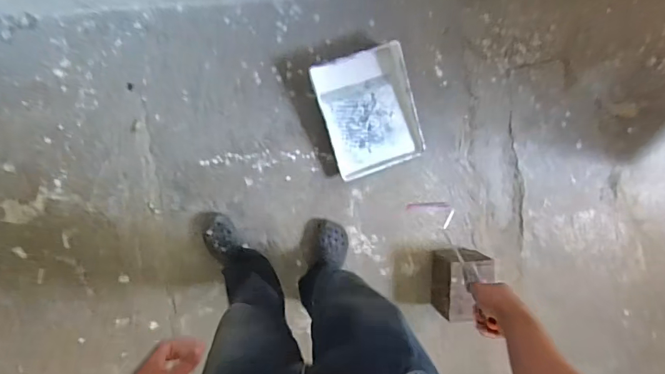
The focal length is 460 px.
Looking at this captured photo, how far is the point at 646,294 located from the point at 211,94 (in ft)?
5.327

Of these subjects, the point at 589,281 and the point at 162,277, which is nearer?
the point at 162,277

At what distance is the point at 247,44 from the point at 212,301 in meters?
0.760

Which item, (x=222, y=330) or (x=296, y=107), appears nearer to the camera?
(x=222, y=330)

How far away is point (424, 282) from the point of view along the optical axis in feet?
4.892

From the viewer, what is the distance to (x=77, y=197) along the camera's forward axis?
1.302 m

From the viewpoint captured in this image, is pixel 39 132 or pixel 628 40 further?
pixel 628 40

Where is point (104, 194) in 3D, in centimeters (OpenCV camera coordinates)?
(-64.7, 2.0, 130.8)

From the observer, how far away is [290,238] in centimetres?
138.9

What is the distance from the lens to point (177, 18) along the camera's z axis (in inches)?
50.91

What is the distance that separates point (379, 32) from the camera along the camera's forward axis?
1.365 meters

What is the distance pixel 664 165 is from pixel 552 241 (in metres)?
0.444

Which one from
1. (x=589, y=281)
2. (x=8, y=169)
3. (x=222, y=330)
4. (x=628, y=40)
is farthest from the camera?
(x=589, y=281)

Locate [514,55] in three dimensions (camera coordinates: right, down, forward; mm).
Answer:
(573, -415, 1453)

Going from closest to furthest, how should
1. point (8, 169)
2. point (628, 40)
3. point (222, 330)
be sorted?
point (222, 330) → point (8, 169) → point (628, 40)

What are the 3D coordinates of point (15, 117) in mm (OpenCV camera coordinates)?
(-864, -188, 1254)

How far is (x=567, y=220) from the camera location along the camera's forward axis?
1.559m

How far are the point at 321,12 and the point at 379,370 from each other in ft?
3.516

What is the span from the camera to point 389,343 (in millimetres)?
649

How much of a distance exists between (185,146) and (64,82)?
36.2 cm

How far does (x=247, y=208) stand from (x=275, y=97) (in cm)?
33.9

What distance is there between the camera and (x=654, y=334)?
164.2 cm

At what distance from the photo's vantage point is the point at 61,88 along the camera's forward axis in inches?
49.77
